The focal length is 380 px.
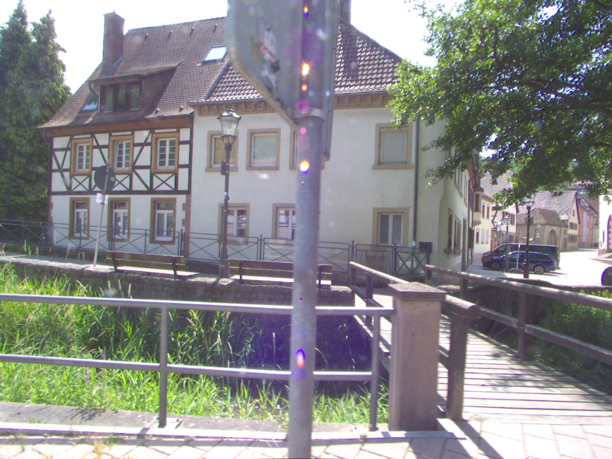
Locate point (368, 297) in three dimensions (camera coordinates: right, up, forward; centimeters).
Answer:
(100, -105, 603)

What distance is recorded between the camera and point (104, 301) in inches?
315

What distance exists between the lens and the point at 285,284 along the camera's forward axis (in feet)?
24.6

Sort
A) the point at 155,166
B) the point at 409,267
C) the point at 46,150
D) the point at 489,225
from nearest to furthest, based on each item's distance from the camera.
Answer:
the point at 409,267, the point at 155,166, the point at 46,150, the point at 489,225

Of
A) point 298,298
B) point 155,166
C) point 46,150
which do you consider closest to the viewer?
point 298,298

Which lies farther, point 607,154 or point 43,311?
point 607,154

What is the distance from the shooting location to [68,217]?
58.2ft

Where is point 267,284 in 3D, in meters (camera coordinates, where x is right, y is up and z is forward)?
(-0.77, -1.05, 7.42)

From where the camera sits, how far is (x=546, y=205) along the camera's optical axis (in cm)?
7576

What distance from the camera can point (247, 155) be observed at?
1504 centimetres

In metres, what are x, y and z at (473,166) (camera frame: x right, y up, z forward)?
(4.31, 1.55, 9.79)

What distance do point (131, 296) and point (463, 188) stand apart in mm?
19360

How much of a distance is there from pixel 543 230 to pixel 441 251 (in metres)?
63.9

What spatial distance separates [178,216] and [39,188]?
957 centimetres

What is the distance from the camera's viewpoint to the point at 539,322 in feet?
45.2

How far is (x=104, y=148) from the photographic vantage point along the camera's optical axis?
1717 cm

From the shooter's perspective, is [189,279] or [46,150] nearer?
[189,279]

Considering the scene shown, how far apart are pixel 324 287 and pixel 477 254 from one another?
3833cm

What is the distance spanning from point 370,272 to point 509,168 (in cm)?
636

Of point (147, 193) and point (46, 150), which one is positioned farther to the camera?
point (46, 150)

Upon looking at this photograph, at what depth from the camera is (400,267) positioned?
37.8 ft

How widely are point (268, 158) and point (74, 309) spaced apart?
365 inches

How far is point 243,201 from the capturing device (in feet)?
49.4
